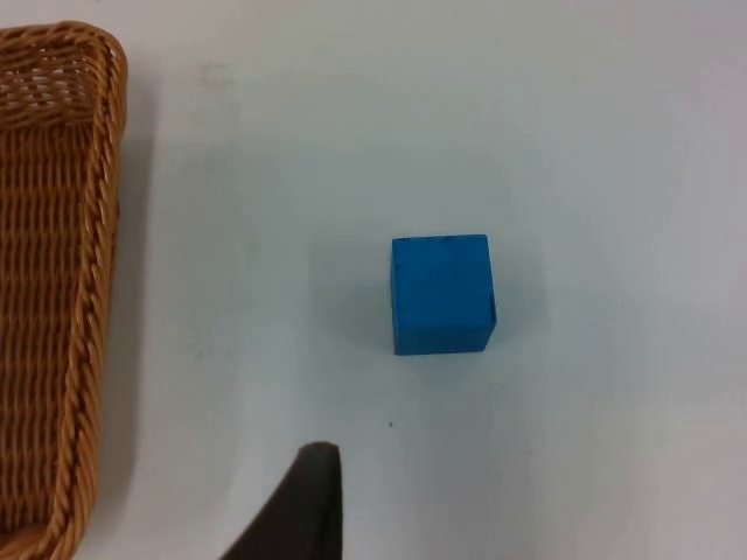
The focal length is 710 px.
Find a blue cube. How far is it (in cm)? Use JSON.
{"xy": [442, 293], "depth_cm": 35.0}
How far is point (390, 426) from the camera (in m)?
0.377
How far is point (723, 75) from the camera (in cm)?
46.4
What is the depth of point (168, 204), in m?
0.431
